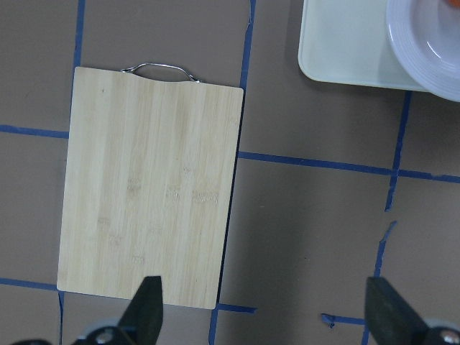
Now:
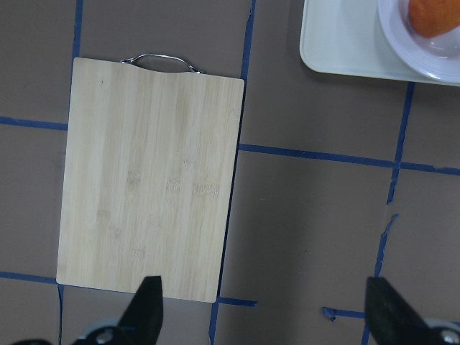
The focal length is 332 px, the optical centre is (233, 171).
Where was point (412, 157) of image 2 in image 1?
[409, 165]
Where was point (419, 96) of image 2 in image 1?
[416, 105]
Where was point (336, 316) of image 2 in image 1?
[335, 323]
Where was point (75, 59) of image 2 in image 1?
[76, 68]
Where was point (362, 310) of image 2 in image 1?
[362, 315]
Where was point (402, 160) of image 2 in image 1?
[400, 168]
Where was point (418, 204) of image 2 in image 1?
[416, 211]
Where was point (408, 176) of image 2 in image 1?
[406, 183]
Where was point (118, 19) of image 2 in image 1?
[119, 29]
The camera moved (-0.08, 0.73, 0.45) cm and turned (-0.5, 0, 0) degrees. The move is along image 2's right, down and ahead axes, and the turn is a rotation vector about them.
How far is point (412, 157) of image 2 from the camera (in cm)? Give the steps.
Same point in image 1: (409, 165)
Lens distortion: small
Without the rotation = (409, 165) rotated by (0.5, 0, 0) degrees = (409, 162)
Shift in y = 162 − 157 = 5 px, too small to triangulate
Estimated depth ≈ 48.6 cm
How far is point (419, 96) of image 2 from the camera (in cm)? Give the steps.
Same point in image 1: (416, 105)
Lens distortion: small
Without the rotation = (416, 105) rotated by (0.5, 0, 0) degrees = (416, 102)
Shift in y = 102 − 96 = 6 px, too small to triangulate
Estimated depth ≈ 48.0 cm
